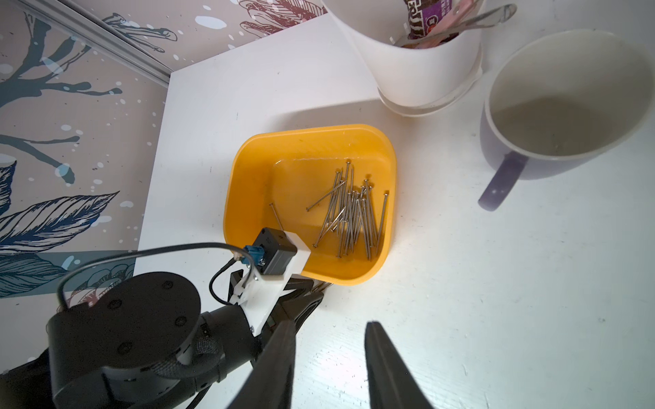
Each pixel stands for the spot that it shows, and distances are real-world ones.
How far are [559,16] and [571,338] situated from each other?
29.6cm

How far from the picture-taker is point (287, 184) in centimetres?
36.7

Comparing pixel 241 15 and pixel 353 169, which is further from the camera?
pixel 241 15

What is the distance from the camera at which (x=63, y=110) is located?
485 millimetres

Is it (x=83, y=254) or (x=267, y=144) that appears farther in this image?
(x=83, y=254)

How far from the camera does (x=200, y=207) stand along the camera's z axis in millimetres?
469

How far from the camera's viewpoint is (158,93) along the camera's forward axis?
2.048 ft

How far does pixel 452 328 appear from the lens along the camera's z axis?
9.59 inches

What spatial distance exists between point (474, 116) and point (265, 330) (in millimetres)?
307

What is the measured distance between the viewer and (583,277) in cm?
20.4

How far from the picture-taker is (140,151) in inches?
23.70

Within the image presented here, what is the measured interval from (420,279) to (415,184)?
105mm

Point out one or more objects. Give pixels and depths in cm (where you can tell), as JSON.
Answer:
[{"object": "thin dark-grey metal nails", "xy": [348, 216], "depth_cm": 30.9}, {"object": "tall white plastic cutlery holder", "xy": [418, 71], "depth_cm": 19.7}, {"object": "shallow yellow-orange plastic storage box", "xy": [236, 198], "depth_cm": 34.5}, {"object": "lilac ceramic mug", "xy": [567, 116]}]

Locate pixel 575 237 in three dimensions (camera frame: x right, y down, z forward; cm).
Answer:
(22.6, 3.0, 20.9)

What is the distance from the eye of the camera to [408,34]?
0.26 meters

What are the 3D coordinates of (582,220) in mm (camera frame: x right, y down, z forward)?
(232, 16, 209)

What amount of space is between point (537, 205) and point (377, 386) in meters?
0.25
